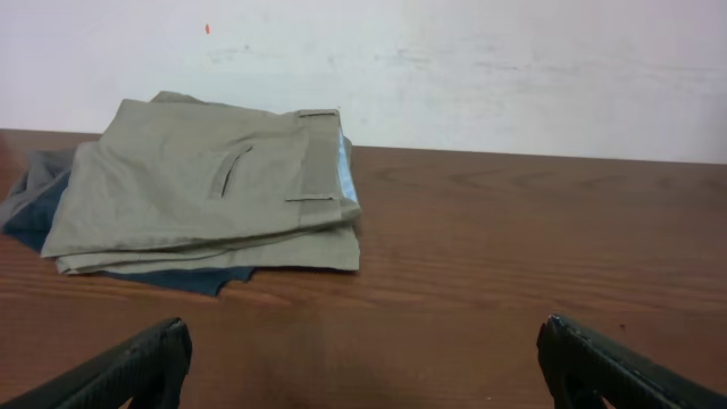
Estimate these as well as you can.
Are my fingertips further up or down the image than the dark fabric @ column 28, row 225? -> Down
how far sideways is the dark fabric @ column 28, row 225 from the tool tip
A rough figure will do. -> 33cm to the left
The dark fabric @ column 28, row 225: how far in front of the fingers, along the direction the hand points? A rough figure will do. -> Around 24cm
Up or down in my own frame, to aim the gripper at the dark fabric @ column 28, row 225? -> Down
